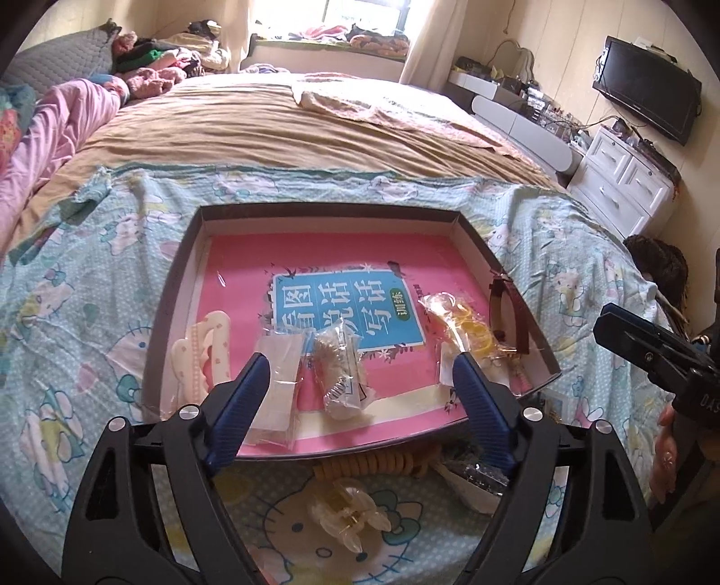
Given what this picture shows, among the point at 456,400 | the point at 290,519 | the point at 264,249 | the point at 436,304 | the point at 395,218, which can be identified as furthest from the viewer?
the point at 395,218

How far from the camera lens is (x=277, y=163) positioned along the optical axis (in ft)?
1.32

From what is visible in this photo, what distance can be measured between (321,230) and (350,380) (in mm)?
179

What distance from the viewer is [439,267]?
295 mm

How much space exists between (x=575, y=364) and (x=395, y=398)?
224 millimetres

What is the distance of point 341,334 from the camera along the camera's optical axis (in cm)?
19.2

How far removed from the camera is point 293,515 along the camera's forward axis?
122mm

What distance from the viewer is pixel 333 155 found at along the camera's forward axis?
1.497ft

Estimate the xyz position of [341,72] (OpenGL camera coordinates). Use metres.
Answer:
(-0.166, 2.024, -2.032)

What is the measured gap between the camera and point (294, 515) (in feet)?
0.40

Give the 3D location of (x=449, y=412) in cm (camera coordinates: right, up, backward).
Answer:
(6.7, -9.4, -18.5)

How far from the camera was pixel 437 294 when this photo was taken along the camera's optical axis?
0.824 ft

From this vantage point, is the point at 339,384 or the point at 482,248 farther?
the point at 482,248

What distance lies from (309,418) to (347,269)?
14.2 centimetres

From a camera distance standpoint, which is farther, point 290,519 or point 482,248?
point 482,248

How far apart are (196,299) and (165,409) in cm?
10.4

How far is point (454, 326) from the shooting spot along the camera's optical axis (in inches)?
8.34
